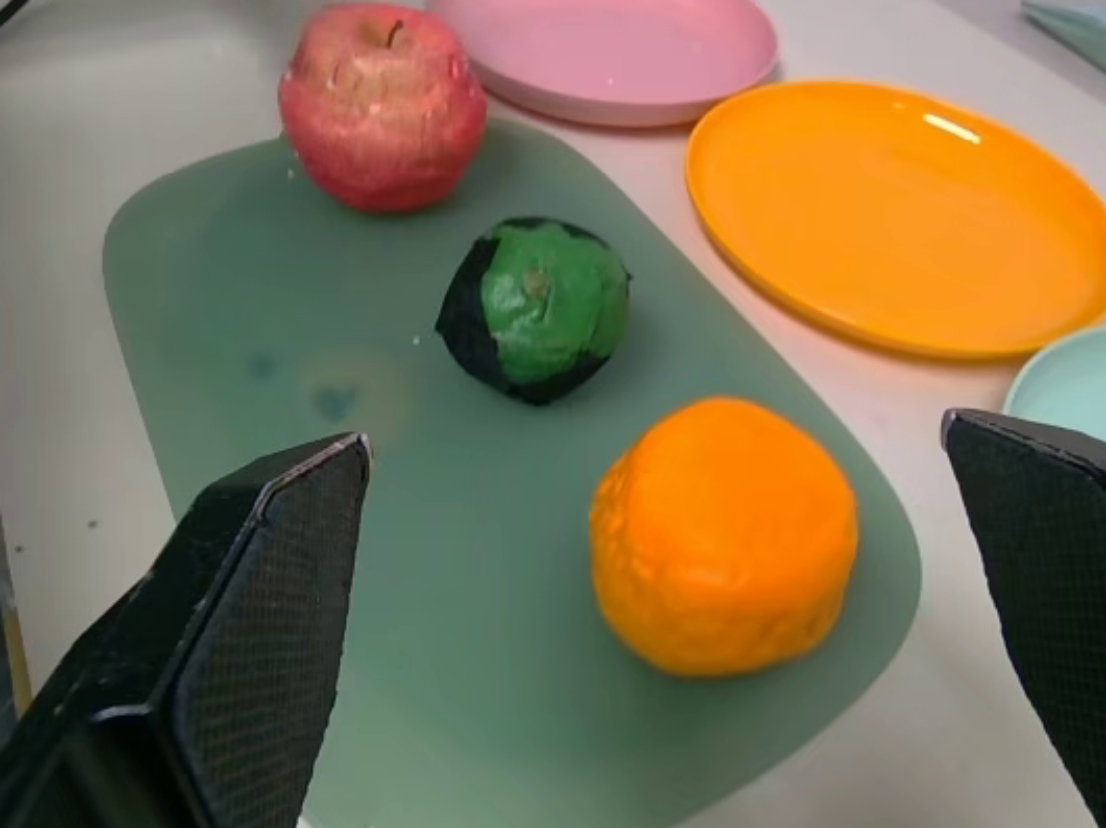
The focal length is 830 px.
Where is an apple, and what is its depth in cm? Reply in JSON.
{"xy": [382, 103], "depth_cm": 29.8}
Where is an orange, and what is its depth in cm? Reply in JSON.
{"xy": [725, 520], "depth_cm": 20.3}
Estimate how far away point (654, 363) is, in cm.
31.0
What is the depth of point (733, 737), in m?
0.221
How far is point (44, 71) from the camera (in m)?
0.392
